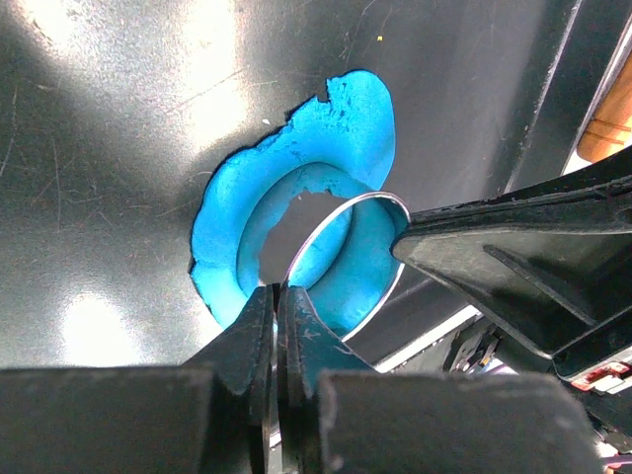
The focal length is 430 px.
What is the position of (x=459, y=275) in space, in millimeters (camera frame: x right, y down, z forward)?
(57, 15, 177)

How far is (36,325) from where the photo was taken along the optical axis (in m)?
0.121

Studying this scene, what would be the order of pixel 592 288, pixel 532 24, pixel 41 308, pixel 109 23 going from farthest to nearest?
pixel 532 24 > pixel 592 288 > pixel 41 308 > pixel 109 23

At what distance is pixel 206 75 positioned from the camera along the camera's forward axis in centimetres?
11.8

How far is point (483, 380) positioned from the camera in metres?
0.034

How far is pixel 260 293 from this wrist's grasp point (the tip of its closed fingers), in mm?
22

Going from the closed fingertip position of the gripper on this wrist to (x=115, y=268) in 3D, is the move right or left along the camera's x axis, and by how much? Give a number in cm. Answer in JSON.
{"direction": "left", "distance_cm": 4.9}

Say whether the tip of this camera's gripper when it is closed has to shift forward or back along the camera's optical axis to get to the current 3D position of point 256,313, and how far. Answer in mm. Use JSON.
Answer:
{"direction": "back", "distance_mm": 40}

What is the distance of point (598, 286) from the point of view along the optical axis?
165 millimetres

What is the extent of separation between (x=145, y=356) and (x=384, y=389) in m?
0.146

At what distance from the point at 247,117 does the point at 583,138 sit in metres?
0.297

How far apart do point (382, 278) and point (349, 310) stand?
0.020 m

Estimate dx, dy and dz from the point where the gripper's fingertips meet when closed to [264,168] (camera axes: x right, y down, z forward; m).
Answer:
(-0.004, -0.042, -0.004)

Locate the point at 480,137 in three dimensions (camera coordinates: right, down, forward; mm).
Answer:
(88, -54, 237)

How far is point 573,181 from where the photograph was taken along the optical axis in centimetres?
16.5

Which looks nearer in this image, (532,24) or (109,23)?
(109,23)

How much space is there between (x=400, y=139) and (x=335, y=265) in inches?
2.46

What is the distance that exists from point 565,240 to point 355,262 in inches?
3.17

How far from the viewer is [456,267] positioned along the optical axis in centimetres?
17.4

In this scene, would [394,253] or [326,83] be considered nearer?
[326,83]

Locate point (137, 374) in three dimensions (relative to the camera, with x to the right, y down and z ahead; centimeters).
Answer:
(-1.4, 1.1, 3.2)

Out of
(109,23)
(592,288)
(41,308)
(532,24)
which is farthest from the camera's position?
(532,24)

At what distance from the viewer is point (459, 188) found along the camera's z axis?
9.86 inches

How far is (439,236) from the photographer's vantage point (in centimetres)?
16.6

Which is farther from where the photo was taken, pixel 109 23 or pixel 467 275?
pixel 467 275

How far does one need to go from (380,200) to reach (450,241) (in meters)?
0.031

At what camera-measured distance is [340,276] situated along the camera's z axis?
0.640ft
